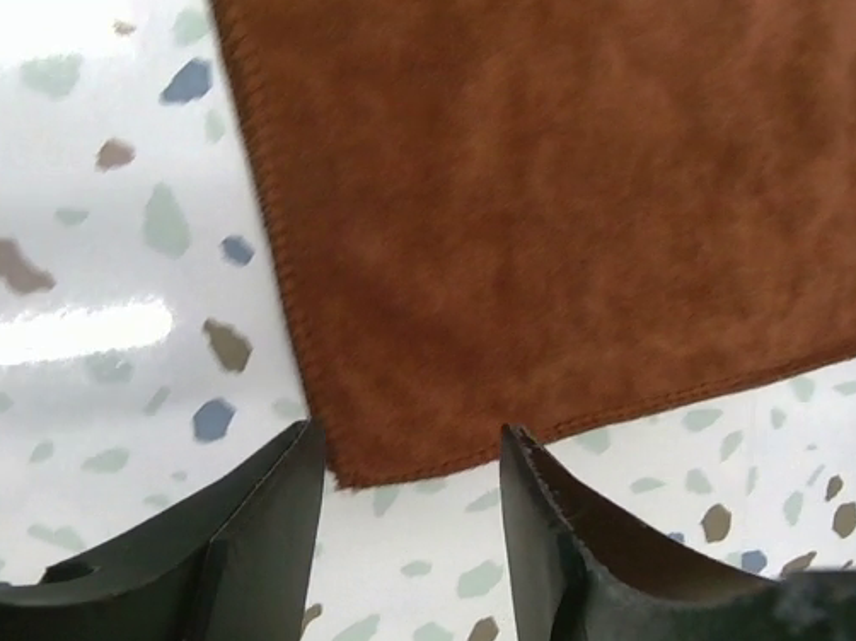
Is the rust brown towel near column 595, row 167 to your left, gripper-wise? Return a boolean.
false

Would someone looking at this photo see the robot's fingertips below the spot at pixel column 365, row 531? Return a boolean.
false

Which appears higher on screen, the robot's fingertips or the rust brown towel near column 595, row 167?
the rust brown towel near column 595, row 167

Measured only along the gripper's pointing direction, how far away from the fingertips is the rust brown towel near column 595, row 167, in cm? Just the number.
10.4

